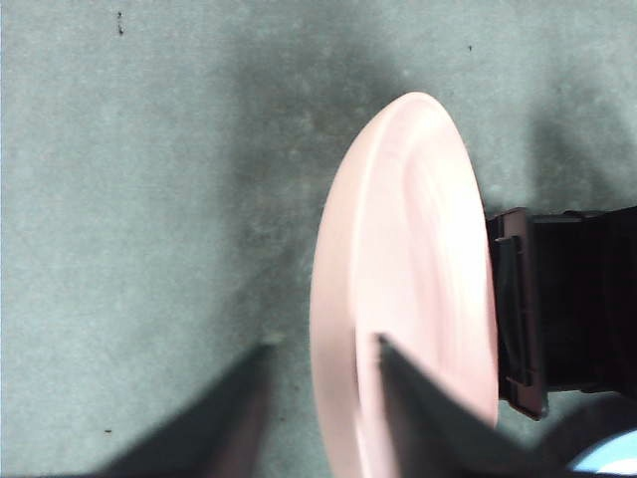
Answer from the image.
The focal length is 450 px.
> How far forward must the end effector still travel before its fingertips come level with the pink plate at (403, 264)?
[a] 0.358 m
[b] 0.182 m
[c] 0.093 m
c
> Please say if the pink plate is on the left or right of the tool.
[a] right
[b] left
a
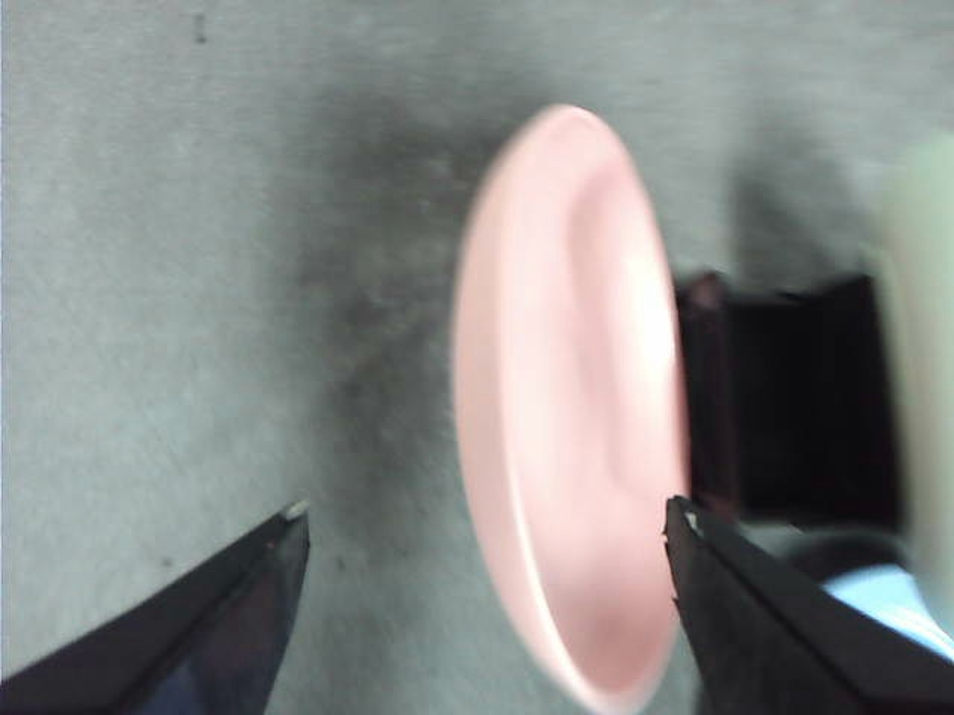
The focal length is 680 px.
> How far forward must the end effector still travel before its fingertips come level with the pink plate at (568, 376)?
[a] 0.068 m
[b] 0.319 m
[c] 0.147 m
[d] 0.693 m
c
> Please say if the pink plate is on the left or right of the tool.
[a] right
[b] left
a
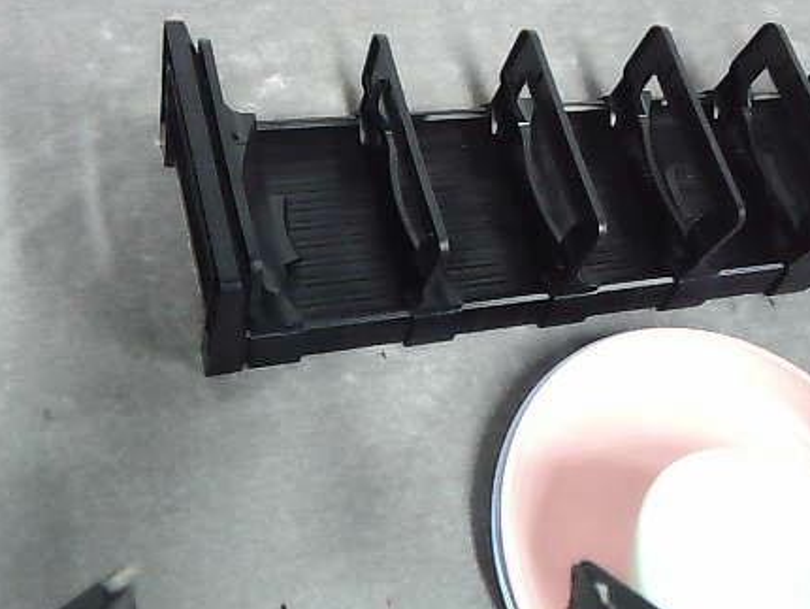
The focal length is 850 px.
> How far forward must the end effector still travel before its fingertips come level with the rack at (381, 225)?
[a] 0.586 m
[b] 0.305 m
b
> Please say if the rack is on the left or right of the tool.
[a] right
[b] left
a
